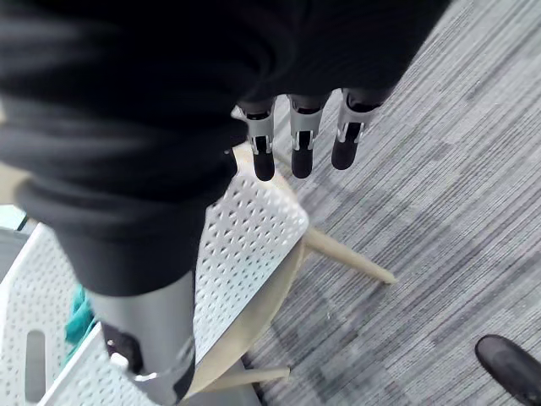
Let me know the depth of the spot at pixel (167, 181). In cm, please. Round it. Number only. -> 6
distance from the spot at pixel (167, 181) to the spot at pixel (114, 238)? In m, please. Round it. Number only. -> 0.02
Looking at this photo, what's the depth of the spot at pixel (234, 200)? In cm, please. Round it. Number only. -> 25
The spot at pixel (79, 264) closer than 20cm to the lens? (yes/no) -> yes
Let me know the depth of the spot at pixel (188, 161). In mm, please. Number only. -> 60
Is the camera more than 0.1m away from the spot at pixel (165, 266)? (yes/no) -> no
